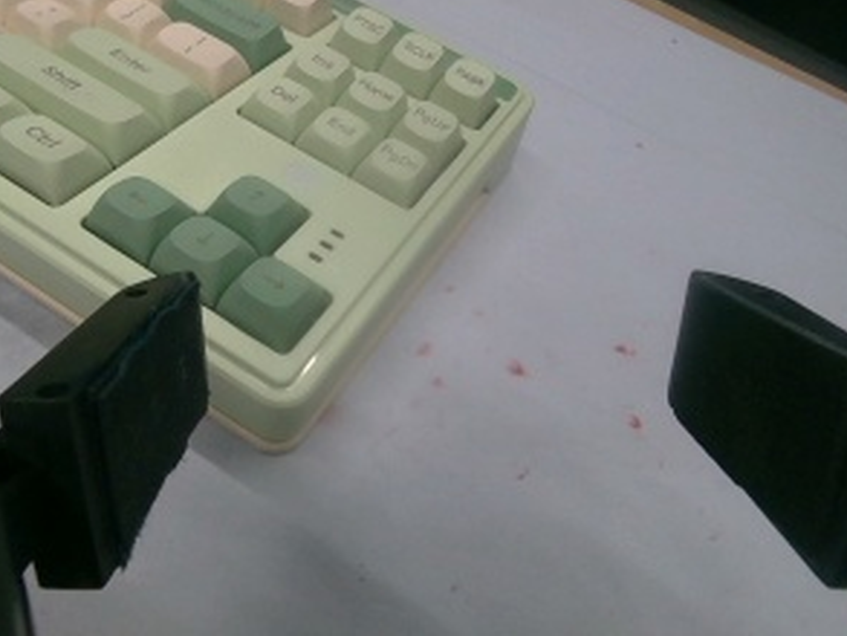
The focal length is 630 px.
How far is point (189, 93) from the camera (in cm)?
17.2
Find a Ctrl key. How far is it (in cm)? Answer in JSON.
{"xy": [39, 151], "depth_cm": 14.5}
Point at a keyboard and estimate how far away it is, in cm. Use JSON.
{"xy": [140, 111], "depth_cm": 16.0}
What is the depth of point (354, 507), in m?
0.141
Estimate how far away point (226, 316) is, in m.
0.137
